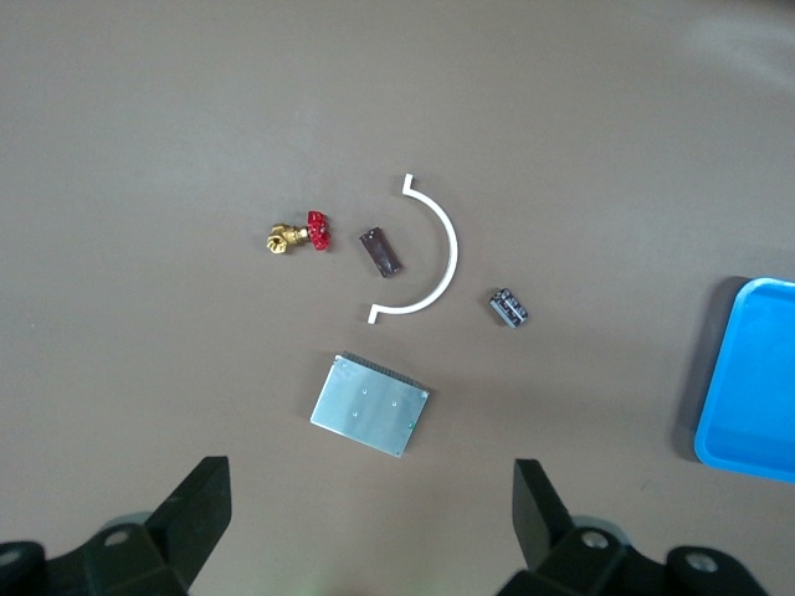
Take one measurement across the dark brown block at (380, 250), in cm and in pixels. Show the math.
Physical size ≈ 6.5 cm
Opposite edges: (368, 230), (394, 273)
Size in pixels = √((394 - 368)² + (273 - 230)²) = 50 px
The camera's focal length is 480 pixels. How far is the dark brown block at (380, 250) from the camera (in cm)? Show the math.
Depth = focal length · physical size / size in pixels = 480 · 6.5 / 50 = 62.4 cm
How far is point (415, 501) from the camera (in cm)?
68.5
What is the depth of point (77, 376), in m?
0.663
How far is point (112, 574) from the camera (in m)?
0.092
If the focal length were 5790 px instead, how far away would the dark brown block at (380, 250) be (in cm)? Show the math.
Depth = focal length · physical size / size in pixels = 5790 · 6.5 / 50 = 752.7 cm
